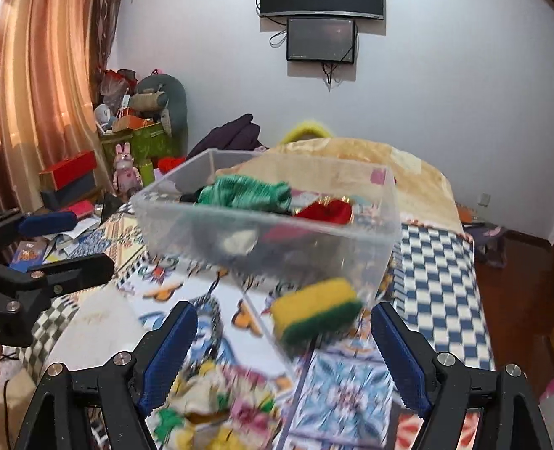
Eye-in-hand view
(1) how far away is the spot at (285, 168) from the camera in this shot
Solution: 13.4 inches
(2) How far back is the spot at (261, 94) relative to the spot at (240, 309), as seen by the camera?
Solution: 51.6 inches
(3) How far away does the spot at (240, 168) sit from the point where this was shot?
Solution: 14.2 inches
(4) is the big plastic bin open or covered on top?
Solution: open on top
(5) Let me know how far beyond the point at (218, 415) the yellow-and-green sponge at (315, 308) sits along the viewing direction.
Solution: 1.7 inches
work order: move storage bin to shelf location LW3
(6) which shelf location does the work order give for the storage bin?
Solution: shelf location LW3
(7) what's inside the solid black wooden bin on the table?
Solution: the bin is actually clear plastic, with cloths in it
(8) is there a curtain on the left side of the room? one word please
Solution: yes
